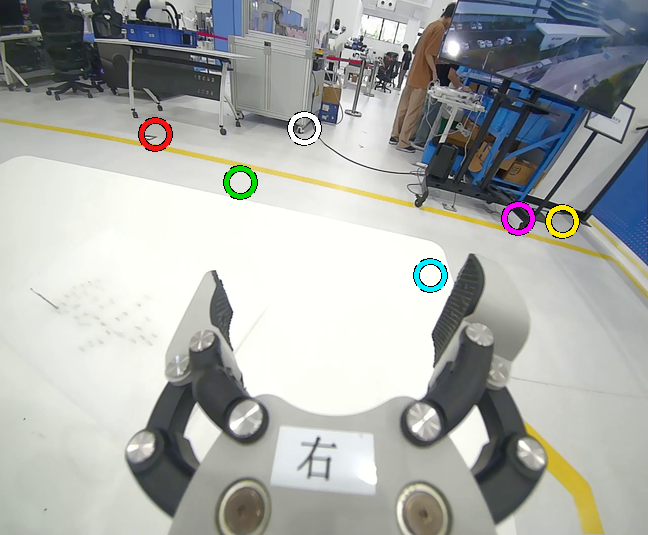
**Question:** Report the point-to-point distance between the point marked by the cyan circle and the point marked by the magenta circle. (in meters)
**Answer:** about 2.60 meters

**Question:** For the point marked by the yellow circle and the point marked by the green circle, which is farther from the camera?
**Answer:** the point marked by the yellow circle

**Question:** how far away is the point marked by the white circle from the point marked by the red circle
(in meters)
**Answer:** about 1.82 meters

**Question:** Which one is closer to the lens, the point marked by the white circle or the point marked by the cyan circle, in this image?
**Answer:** the point marked by the cyan circle

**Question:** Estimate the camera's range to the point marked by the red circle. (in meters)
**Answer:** about 2.37 meters

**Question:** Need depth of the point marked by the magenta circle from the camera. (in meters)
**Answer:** about 2.37 meters

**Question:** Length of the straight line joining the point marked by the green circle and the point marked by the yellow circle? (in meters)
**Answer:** about 3.34 meters

